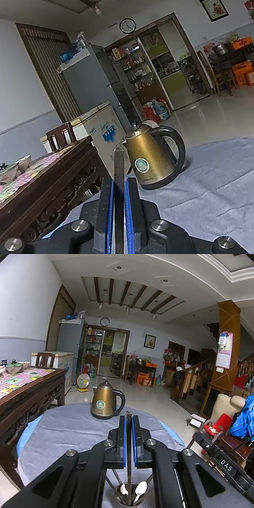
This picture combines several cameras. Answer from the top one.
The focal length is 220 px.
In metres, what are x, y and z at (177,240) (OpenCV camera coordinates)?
(0.019, 0.042, 0.071)

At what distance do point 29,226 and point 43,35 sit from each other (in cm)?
341.7

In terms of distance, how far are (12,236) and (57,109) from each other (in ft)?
8.167

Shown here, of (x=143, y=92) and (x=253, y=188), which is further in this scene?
(x=143, y=92)

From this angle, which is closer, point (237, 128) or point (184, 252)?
point (184, 252)

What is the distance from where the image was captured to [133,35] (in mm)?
4639

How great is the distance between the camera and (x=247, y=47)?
353.1 cm

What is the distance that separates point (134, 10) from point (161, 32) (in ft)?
2.726

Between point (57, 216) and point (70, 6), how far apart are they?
3.815 metres

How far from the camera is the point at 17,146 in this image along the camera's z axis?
1.966 meters

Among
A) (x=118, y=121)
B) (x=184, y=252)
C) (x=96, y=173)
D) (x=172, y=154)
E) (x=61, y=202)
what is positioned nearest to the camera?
(x=184, y=252)

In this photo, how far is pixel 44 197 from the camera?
2.549 feet

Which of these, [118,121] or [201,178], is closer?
[201,178]

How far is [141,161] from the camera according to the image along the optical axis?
0.722 meters

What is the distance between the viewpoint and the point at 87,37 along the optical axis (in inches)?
187.04

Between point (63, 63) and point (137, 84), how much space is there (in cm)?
218.5

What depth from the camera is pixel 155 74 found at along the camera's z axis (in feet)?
16.143

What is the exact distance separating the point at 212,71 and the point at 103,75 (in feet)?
8.239

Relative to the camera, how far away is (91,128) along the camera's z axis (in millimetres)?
2162

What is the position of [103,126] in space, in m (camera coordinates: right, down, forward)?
(-0.275, -0.006, 2.469)

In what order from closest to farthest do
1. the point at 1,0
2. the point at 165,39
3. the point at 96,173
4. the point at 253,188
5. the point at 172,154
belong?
the point at 253,188 → the point at 172,154 → the point at 96,173 → the point at 1,0 → the point at 165,39

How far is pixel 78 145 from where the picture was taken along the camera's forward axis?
113.6cm

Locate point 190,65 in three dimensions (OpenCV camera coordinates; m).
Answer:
(1.541, -1.475, 4.867)
